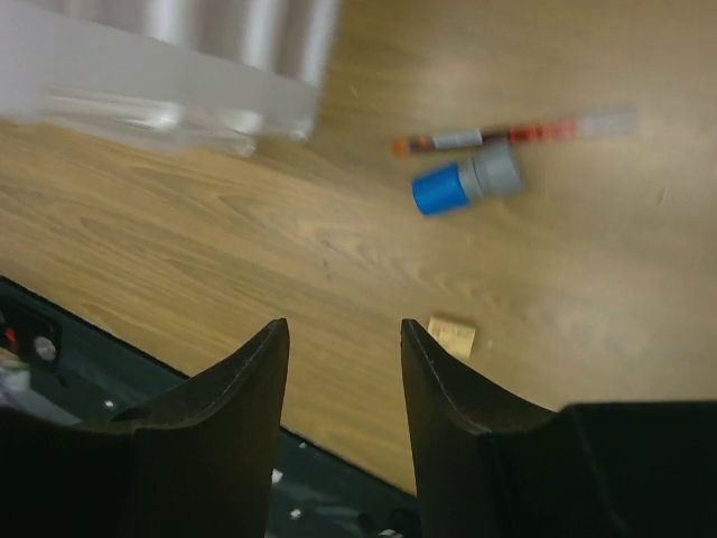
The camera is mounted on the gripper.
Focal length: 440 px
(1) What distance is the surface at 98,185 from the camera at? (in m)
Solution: It's 0.413 m away.
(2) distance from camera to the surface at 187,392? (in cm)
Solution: It's 8.7 cm away.
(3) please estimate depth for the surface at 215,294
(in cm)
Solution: Looks like 39.4 cm.
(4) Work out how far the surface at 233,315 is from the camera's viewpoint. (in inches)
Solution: About 15.5 in from the camera.
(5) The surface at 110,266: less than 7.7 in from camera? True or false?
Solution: False
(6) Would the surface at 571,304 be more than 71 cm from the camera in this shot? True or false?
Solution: False
